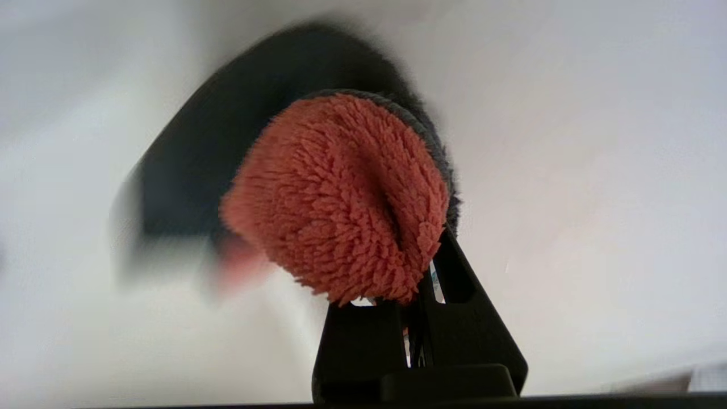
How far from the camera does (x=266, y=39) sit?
19.6 cm

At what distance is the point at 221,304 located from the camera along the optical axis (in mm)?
306

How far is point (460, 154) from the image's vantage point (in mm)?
229

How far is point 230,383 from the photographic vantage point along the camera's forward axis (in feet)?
1.081

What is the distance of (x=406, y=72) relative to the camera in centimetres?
20.8

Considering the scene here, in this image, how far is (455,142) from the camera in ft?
0.741
